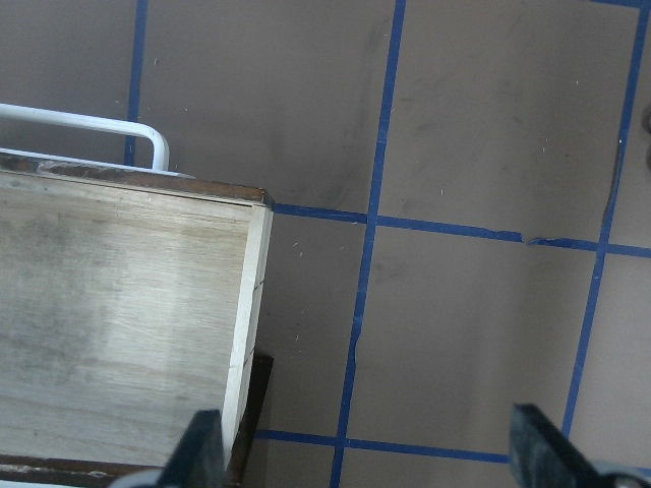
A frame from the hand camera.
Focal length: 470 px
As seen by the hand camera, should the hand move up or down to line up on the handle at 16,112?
Up
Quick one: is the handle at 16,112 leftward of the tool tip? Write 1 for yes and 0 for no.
1
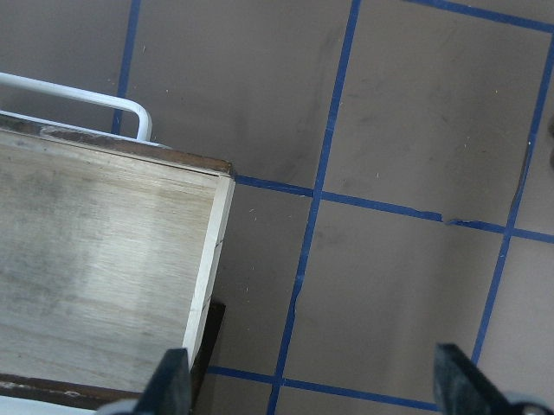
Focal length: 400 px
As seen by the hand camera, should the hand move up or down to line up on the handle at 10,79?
Up
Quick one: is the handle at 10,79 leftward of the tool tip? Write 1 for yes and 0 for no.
1
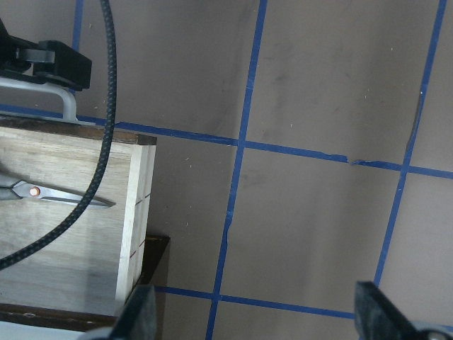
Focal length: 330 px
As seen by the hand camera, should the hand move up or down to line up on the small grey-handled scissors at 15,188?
Up
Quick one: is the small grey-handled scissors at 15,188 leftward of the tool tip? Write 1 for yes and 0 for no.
1
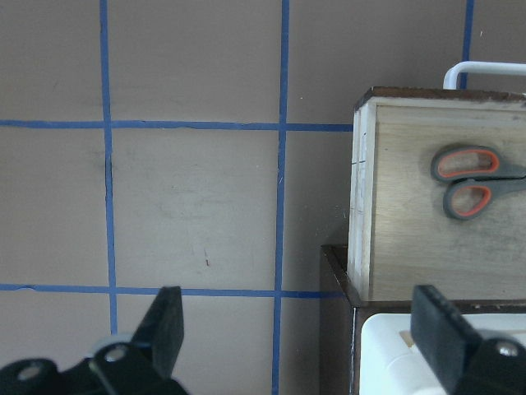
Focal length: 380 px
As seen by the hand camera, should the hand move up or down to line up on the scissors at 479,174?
Up
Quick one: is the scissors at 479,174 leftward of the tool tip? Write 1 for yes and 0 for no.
0
